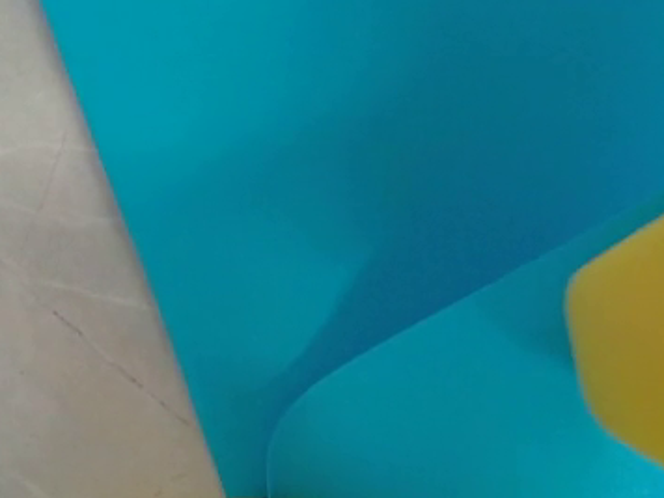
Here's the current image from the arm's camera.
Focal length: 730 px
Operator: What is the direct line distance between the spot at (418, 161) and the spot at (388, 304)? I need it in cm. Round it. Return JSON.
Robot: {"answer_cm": 2}
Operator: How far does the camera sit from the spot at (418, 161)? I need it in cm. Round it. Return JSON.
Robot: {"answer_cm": 10}
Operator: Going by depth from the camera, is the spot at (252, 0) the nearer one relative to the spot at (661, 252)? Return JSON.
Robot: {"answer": false}
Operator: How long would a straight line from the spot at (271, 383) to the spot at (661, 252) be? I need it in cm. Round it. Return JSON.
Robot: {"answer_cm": 5}
